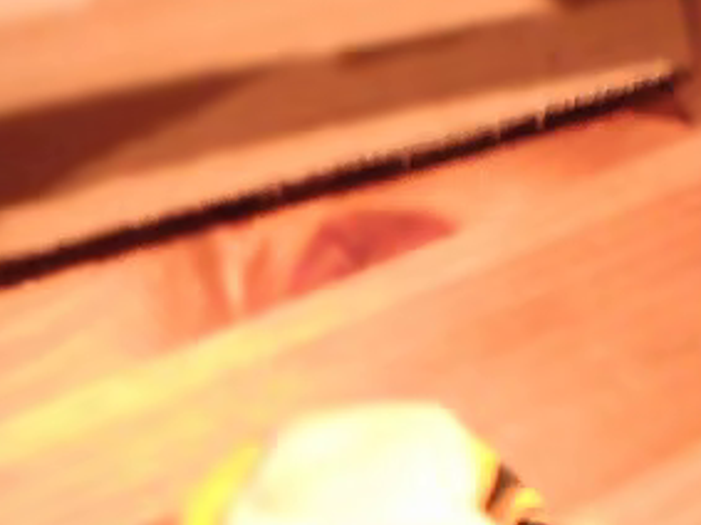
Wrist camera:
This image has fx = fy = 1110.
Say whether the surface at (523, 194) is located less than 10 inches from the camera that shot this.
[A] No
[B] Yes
[B] Yes
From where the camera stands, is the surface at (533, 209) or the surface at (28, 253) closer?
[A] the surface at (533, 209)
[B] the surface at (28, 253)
[B] the surface at (28, 253)
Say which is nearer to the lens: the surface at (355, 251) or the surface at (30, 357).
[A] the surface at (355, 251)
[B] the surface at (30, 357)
[B] the surface at (30, 357)
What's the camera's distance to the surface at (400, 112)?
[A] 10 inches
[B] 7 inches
[B] 7 inches
